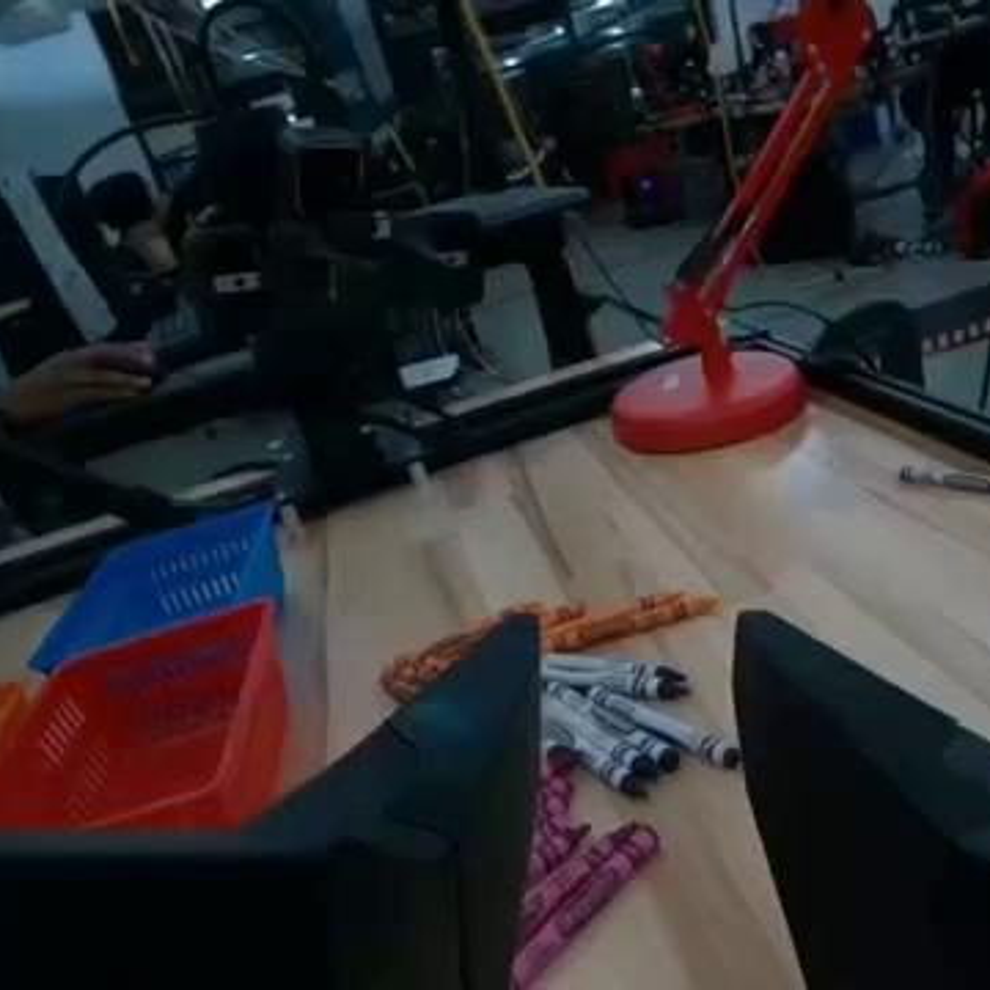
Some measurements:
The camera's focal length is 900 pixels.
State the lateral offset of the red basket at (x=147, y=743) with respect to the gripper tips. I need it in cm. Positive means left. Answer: +21.9
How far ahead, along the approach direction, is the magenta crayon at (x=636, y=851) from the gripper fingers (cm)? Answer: 14.8
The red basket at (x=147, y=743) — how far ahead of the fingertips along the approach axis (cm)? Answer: 28.0
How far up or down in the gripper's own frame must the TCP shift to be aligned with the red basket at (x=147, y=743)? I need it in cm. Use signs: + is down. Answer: +21.7
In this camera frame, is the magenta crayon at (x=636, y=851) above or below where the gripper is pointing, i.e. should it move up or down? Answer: down
